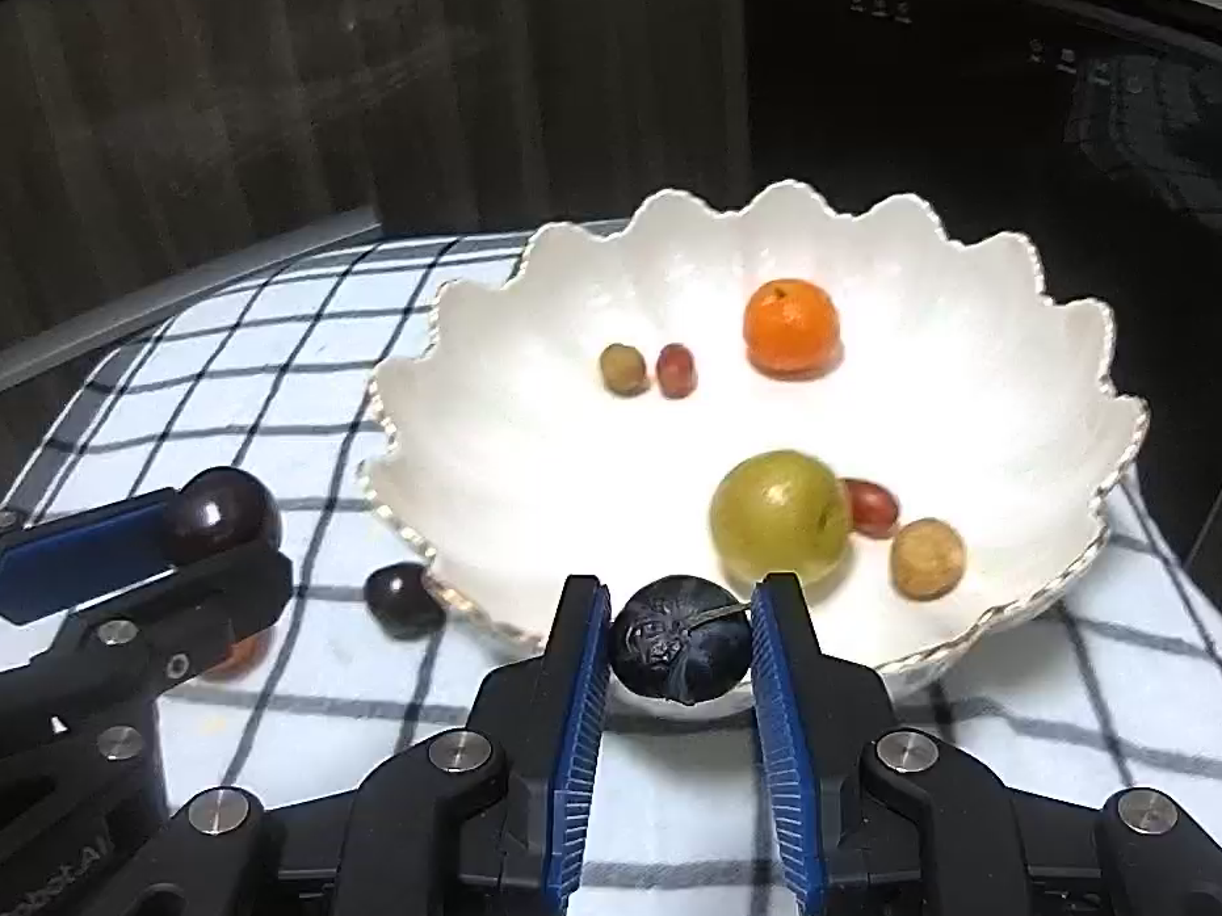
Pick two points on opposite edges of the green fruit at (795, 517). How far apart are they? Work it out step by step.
Real size ≈ 4.6 cm
Edge pixels: (710, 513), (849, 521)
Apparent size = √((849 - 710)² + (521 - 513)²) = 139 px
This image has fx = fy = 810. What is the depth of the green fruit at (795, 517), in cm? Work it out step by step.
Depth = focal length · real size / apparent size = 810 · 4.6 / 139 = 26.8 cm
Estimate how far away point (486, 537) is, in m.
0.29
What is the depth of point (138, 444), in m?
0.37
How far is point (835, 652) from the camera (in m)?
0.25
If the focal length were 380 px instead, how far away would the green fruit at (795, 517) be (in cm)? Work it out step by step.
Depth = focal length · real size / apparent size = 380 · 4.6 / 139 = 12.6 cm
